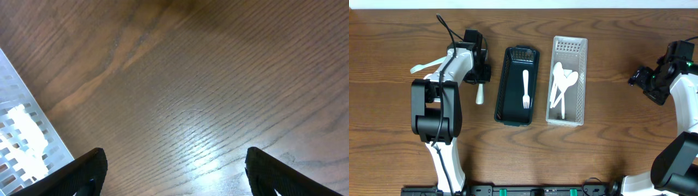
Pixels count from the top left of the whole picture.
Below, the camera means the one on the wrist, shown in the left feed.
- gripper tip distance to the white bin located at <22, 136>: 21.2 centimetres
